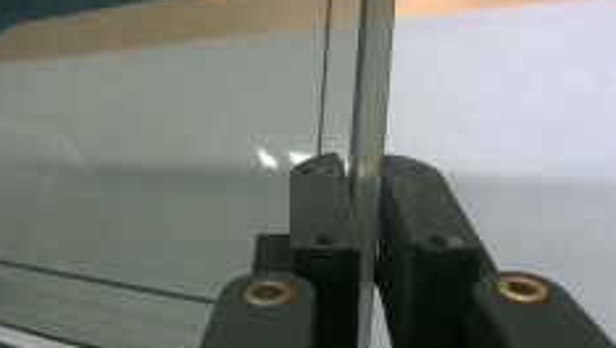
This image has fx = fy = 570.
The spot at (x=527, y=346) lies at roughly 60 millimeters from the camera.
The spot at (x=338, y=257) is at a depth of 77 millimeters.
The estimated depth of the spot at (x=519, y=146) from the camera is 174 millimeters.
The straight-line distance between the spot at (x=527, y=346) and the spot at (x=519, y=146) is 124 millimeters.
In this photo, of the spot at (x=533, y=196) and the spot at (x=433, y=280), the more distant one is the spot at (x=533, y=196).
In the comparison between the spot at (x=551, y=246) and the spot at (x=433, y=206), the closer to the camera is the spot at (x=433, y=206).
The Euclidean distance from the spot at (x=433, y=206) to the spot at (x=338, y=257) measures 21 millimeters.
